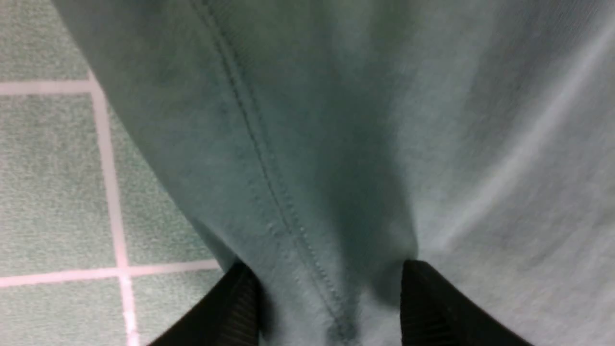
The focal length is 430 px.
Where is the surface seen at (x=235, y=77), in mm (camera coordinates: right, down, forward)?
(-18, -23, 97)

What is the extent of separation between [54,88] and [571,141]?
13.1 cm

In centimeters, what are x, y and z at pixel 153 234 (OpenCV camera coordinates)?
(-4.1, 1.4, 11.1)

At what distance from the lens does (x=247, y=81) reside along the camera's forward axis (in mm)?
98

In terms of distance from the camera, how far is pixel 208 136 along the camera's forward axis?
0.333 feet

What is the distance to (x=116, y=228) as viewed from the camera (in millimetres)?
109

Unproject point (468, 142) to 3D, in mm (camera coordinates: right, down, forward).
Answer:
(39, -10, 113)

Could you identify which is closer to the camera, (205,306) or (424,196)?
(205,306)

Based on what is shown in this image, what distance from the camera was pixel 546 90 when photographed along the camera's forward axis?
11.2 centimetres

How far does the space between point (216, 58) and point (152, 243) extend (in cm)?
5.0

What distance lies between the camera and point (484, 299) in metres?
0.14

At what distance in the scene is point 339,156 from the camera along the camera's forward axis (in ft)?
0.36

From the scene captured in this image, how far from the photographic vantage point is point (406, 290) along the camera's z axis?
0.368 feet

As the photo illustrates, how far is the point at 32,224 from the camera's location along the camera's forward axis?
0.10m

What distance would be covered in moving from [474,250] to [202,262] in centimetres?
7.8

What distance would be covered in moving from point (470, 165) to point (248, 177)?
0.06m

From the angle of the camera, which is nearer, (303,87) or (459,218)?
(303,87)

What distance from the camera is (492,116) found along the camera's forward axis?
0.365 ft

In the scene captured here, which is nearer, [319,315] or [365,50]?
[365,50]

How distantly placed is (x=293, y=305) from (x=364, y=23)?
0.07 meters

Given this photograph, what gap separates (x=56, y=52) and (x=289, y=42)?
0.05 metres
